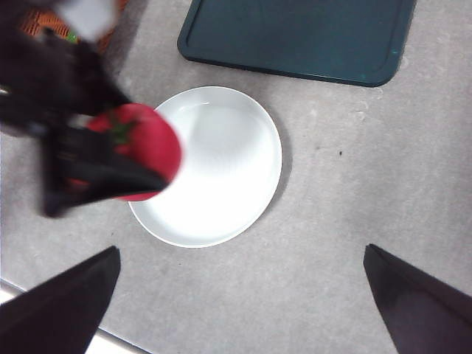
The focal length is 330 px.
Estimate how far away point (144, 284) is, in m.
0.365
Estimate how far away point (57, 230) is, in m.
0.415
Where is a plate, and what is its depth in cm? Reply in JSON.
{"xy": [223, 187], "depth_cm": 36.6}
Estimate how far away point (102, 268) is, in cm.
11.0
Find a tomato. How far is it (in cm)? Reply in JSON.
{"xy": [144, 138], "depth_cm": 24.5}
